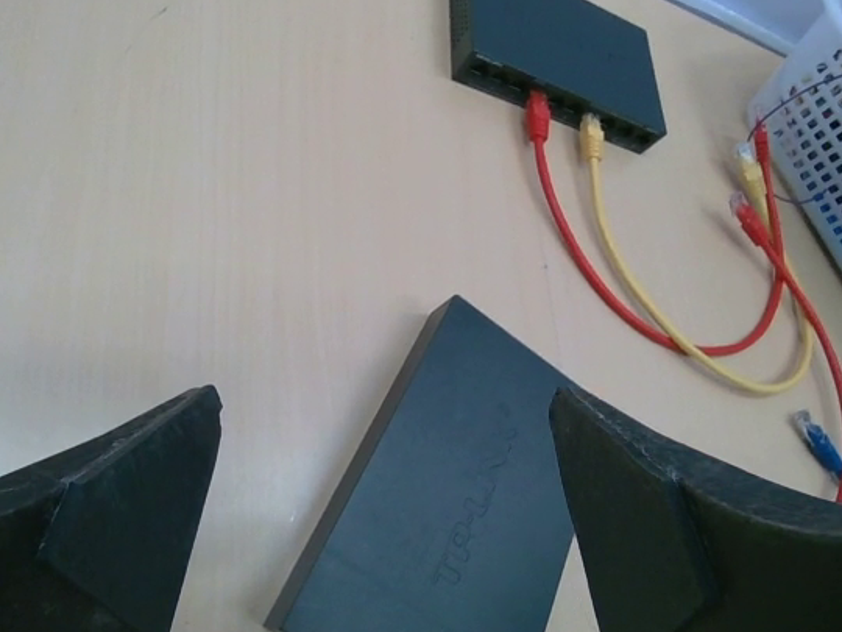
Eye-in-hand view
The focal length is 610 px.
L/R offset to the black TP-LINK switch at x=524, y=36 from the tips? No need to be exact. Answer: right by 8 cm
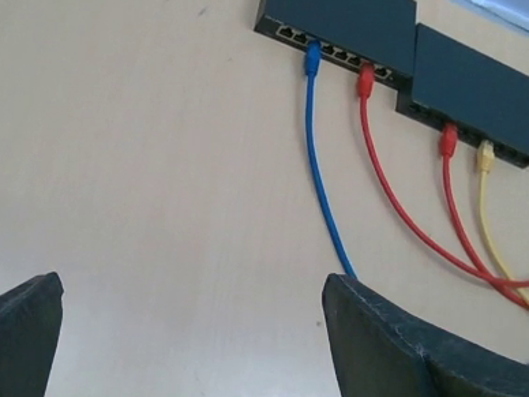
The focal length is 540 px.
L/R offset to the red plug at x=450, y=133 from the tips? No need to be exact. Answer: right by 23 cm
